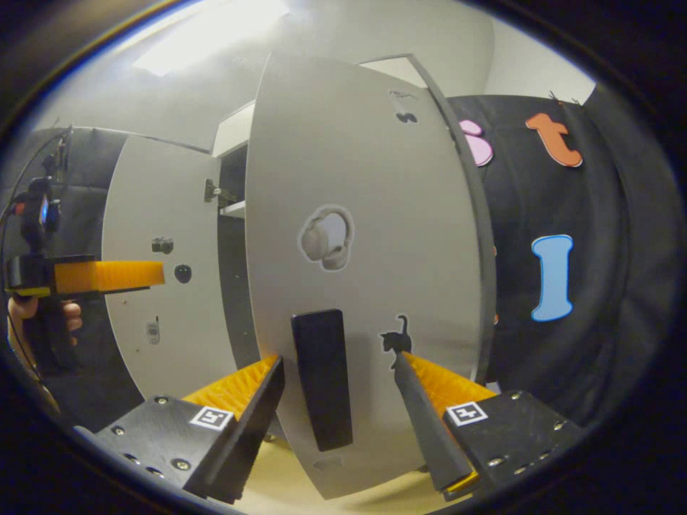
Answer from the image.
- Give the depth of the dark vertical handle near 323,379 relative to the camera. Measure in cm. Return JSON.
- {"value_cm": 13.6}
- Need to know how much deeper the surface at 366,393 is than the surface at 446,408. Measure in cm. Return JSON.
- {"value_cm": 8.4}
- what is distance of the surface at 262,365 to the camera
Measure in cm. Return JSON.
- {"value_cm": 12.2}
